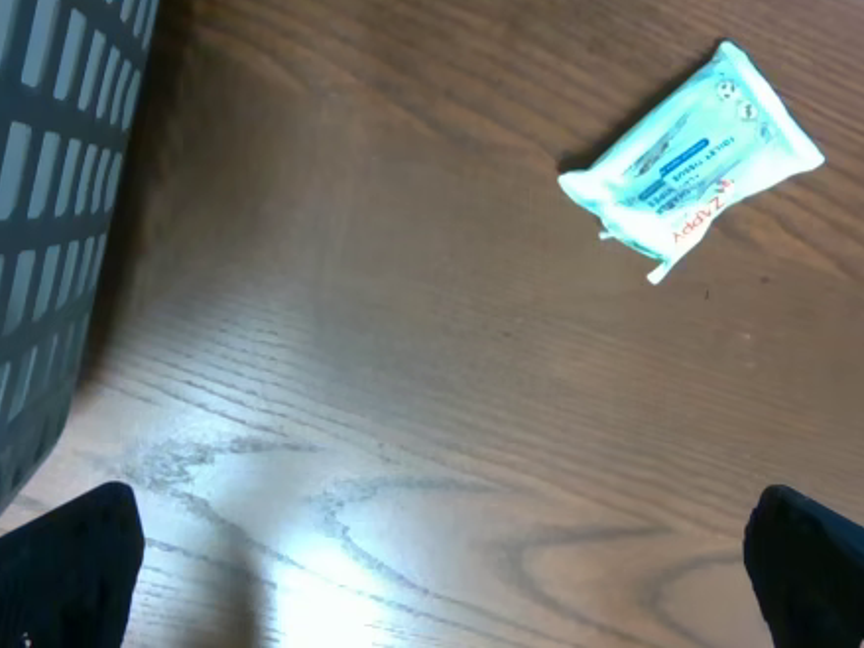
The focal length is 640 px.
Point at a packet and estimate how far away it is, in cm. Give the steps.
Location: (717, 144)
Opposite edges: (607, 237), (778, 97)
Apparent size = sqrt((778 - 607)^2 + (237 - 97)^2) = 221 px
Physical size ≈ 12.0 cm
Depth = focal length * physical size / apparent size = 640 * 12.0 / 221 = 34.8 cm
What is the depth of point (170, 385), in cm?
33.6
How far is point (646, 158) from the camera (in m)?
0.342
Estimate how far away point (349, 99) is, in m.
0.336
